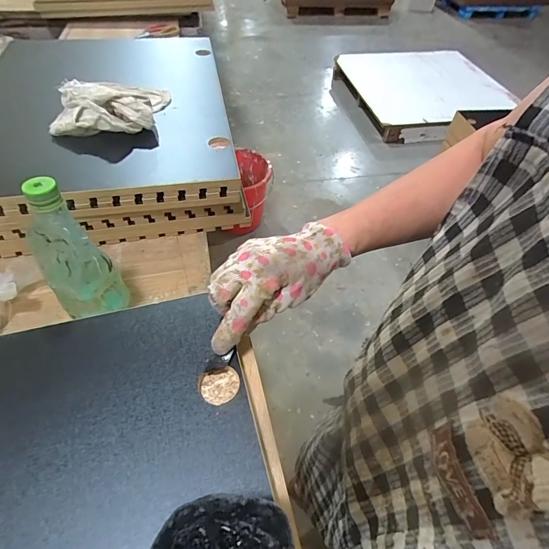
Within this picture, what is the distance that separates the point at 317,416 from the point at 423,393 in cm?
103.4

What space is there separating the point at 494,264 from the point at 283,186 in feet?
5.862

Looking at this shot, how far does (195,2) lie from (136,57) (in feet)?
2.086

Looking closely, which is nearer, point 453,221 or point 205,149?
point 453,221

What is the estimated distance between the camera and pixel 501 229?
20.5 cm

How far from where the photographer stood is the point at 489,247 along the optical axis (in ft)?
0.681

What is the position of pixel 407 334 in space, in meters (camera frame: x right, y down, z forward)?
(0.091, 0.041, 0.246)

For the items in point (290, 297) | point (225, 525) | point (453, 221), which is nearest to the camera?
point (225, 525)

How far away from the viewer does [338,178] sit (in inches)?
79.52

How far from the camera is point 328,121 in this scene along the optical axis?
95.23 inches

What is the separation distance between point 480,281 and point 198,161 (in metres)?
0.479

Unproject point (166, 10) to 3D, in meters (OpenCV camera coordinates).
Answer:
(-0.362, -0.884, 1.212)

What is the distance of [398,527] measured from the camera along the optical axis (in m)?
0.240

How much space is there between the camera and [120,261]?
0.555m

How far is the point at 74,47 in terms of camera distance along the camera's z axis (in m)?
0.785

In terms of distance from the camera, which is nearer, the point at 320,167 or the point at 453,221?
the point at 453,221

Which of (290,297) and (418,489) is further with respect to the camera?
(290,297)

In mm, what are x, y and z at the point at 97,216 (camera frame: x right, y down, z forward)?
(-260, -85, 533)

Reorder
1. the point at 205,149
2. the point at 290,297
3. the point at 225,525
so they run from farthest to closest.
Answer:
the point at 205,149 → the point at 290,297 → the point at 225,525

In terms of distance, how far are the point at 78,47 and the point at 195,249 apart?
1.897 feet

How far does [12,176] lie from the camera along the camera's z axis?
0.551 m

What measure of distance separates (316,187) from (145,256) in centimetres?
152.1

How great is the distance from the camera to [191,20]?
4.188ft
